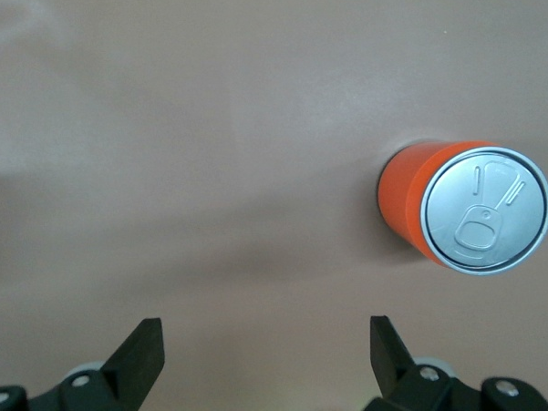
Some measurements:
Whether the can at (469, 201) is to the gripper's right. yes
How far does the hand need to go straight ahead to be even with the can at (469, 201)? 27.9 centimeters
